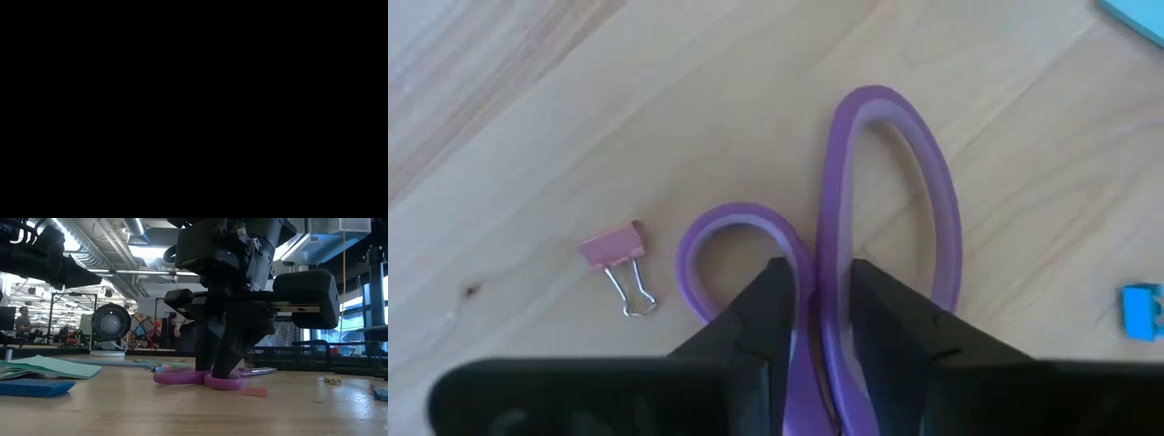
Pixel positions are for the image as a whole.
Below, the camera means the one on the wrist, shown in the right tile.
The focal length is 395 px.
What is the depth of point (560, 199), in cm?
9.9
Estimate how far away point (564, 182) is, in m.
0.099
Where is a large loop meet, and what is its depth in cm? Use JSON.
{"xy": [815, 259], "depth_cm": 10.3}
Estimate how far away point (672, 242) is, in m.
0.102
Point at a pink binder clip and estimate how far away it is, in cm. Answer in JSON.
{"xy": [620, 247], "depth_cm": 10.0}
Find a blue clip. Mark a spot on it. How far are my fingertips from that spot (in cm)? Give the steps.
Where the fingertips would meet: at (813, 284), depth ≈ 10.9 cm
Blue clip: at (1143, 308), depth ≈ 11.2 cm
Forward = object depth - fingertip depth = 11.2 - 10.9 = 0.3 cm
Right of the fingertips ≈ 9.5 cm
Down from the fingertips ≈ 0.8 cm
Straight-line distance = sqrt(forward^2 + right^2 + down^2) = sqrt(0.3^2 + 9.5^2 + 0.8^2) = 9.5 cm
